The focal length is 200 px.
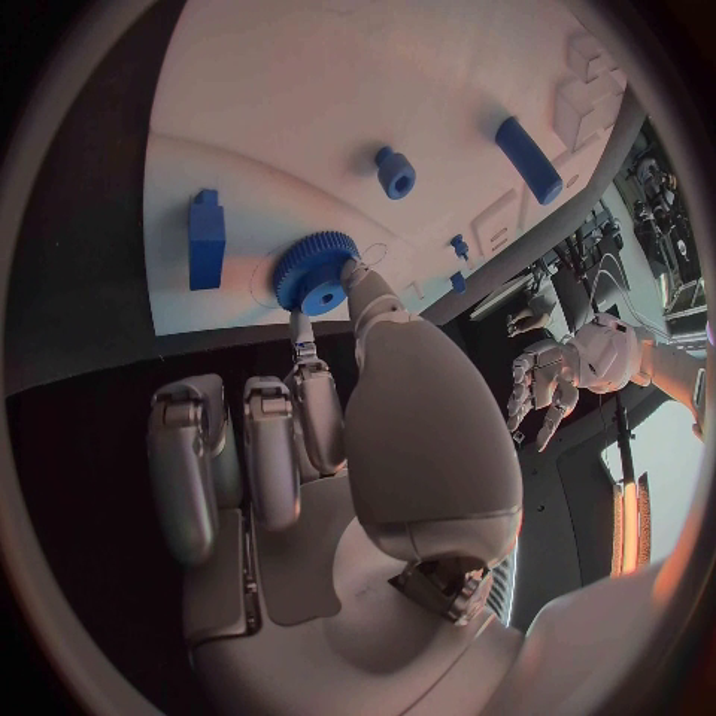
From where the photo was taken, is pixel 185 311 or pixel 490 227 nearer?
pixel 185 311

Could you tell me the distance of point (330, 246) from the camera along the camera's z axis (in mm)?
108

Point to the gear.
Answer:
(315, 272)

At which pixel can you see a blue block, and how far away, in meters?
(206,240), 0.050 meters

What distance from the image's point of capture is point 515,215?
163mm

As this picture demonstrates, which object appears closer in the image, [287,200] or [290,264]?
[287,200]

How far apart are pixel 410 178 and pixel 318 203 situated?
4.7cm

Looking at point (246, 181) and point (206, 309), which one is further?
point (206, 309)

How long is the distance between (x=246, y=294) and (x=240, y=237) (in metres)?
0.044

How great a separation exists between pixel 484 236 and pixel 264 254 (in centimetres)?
22.1

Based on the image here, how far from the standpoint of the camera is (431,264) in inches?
8.40

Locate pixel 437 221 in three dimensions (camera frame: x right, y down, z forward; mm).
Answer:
(70, -89, 143)

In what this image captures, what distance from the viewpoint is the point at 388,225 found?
0.127 meters

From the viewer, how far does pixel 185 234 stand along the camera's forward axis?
0.066m

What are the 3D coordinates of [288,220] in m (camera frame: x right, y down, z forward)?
(-0.033, -0.056, 0.091)

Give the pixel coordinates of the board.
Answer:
(373,90)

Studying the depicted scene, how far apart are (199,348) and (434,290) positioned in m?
0.316

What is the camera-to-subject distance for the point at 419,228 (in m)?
0.143

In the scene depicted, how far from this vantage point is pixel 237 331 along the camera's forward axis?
0.511 ft

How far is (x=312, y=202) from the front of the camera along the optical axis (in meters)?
0.088
